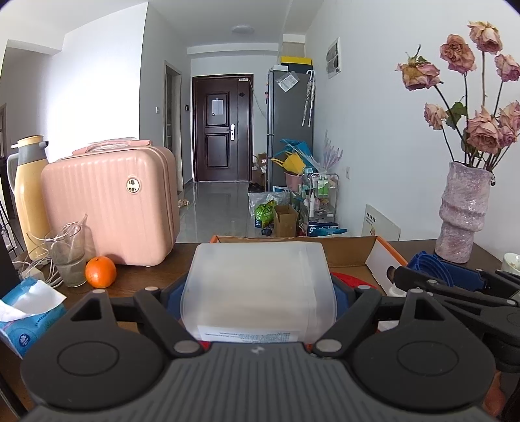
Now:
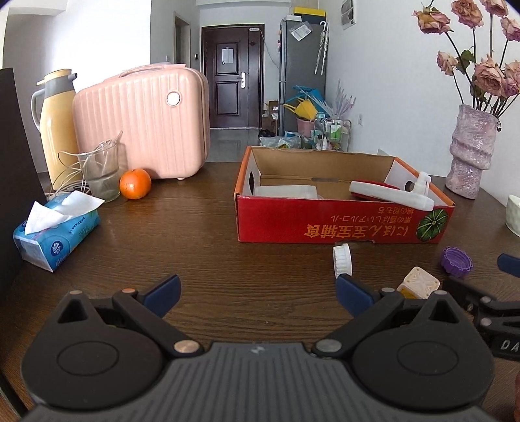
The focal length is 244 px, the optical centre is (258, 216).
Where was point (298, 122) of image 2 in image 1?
[286, 176]
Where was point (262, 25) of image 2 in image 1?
[251, 75]
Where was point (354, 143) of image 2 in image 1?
[342, 198]
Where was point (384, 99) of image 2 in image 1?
[371, 151]
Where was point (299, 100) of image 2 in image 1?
[287, 154]
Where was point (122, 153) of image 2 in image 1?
[88, 236]
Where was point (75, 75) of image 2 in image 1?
[46, 142]
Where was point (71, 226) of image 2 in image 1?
[36, 319]
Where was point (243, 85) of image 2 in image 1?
[232, 137]
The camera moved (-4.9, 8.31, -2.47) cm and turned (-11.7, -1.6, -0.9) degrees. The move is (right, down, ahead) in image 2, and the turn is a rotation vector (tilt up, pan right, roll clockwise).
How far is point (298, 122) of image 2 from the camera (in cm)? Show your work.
Match in image 1: (286, 176)
Lens distortion: too large to triangulate
Depth by eye ≈ 266.7 cm
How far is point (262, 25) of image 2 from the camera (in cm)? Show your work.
Match in image 1: (251, 75)
Lens distortion: too large to triangulate
Depth by eye ≈ 345.2 cm
